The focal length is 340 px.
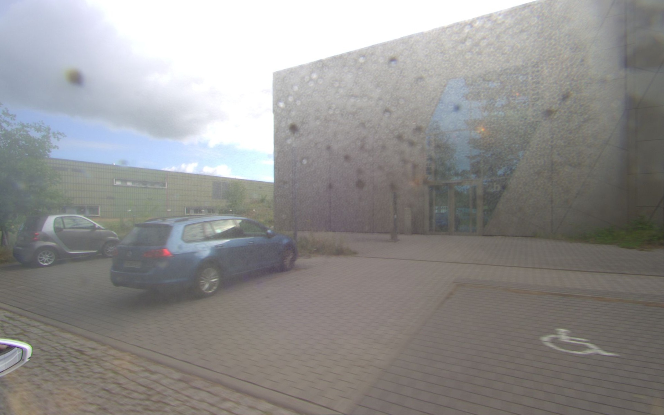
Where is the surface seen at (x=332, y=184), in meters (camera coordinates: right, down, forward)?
(0.00, -1.67, 19.92)

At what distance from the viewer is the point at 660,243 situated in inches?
441

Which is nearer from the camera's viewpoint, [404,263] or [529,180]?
[404,263]

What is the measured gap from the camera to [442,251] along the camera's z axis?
11.4m

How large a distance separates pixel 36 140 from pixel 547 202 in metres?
20.5

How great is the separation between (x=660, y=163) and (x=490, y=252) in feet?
26.5

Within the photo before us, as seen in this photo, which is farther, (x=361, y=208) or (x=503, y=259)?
(x=361, y=208)

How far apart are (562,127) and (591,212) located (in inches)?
142

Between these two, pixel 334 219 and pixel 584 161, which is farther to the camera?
pixel 334 219

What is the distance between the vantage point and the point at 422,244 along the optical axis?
13.5 m

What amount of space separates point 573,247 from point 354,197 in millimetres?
10490

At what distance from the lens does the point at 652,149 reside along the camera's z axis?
12889 millimetres

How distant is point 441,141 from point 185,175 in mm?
59476

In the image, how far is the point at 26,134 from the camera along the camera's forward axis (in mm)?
12713

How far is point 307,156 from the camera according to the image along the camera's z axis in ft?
68.2

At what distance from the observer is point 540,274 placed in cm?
767

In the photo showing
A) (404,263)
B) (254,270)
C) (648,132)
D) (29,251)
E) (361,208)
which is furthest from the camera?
(361,208)

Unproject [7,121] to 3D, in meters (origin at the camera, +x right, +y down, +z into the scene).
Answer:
(-11.72, -3.21, 12.25)

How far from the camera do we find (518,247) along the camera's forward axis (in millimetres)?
11951

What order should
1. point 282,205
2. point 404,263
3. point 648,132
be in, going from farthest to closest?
1. point 282,205
2. point 648,132
3. point 404,263

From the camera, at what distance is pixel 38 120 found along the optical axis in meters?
12.8

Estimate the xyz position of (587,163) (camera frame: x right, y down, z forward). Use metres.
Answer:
(10.44, -1.97, 13.87)

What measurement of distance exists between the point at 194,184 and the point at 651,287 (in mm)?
83061
